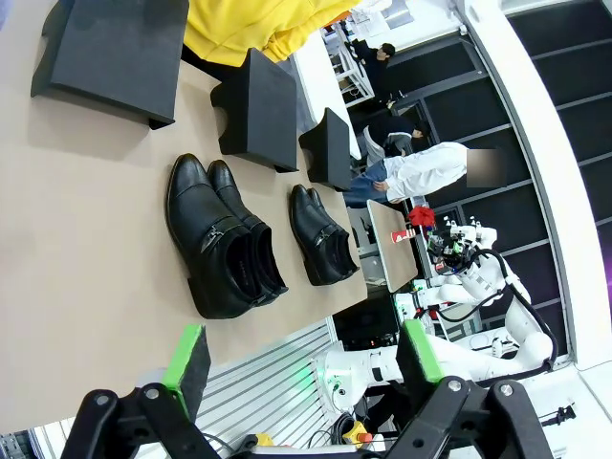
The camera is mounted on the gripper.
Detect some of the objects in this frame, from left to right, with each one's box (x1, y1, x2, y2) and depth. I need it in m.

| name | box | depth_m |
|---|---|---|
| black display stand | [31, 0, 189, 129] | 0.383 |
| black leather shoe | [165, 154, 262, 318] | 0.474 |
| black leather shoe | [208, 160, 288, 306] | 0.588 |
| black display stand | [210, 49, 297, 172] | 0.691 |
| black leather shoe | [289, 185, 345, 286] | 0.848 |
| black display stand | [299, 108, 351, 191] | 1.041 |
| black leather shoe | [308, 187, 360, 277] | 0.893 |
| small wooden table | [367, 200, 418, 293] | 2.417 |
| red and white package | [391, 229, 416, 243] | 2.501 |

